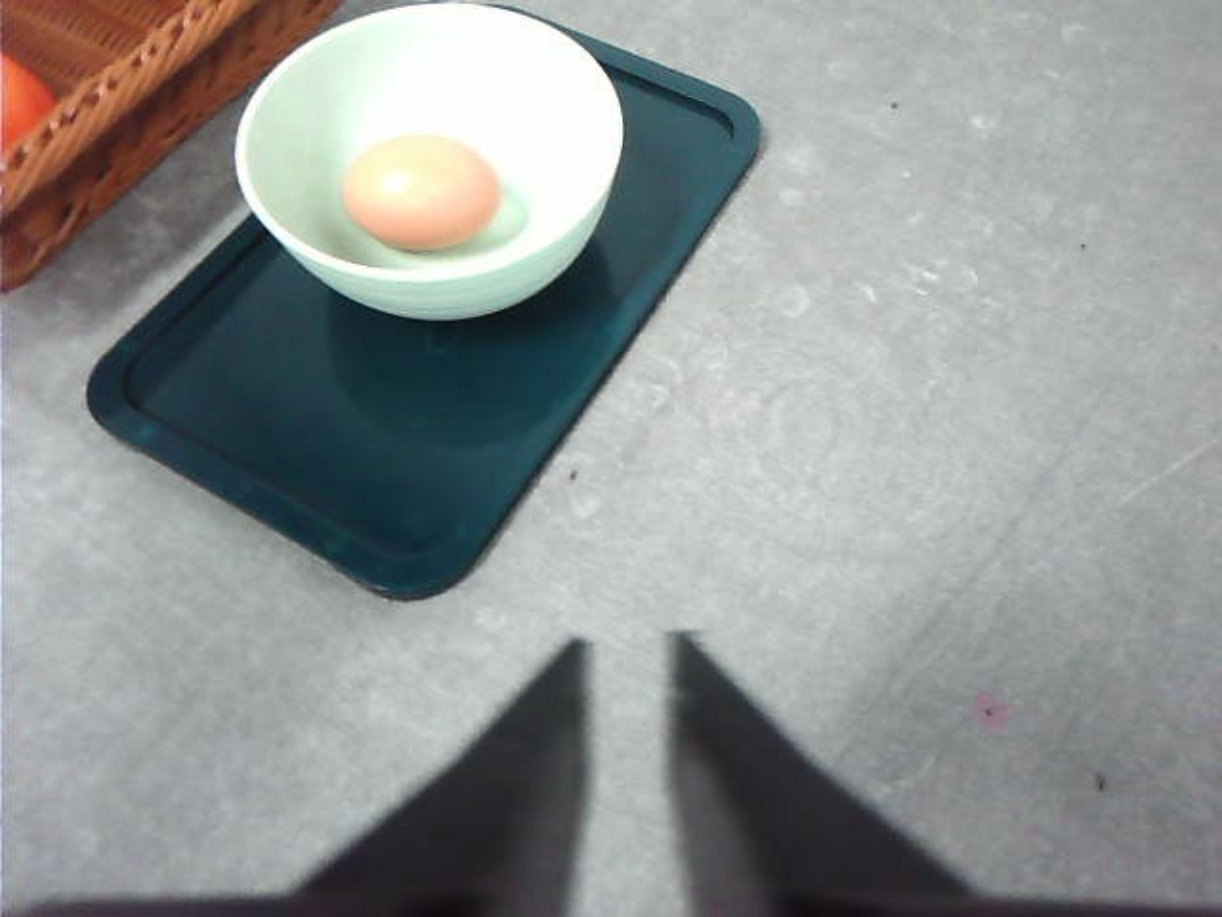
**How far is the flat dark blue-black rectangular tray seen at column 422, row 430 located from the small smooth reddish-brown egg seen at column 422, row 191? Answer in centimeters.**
roughly 8.7 cm

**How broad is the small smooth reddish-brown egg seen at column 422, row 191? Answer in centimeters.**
My estimate is 5.8 cm.

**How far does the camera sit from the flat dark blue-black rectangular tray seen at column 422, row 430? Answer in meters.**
I'd estimate 0.316 m.

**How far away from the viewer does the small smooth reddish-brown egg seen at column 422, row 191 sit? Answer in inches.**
About 12.5 in.

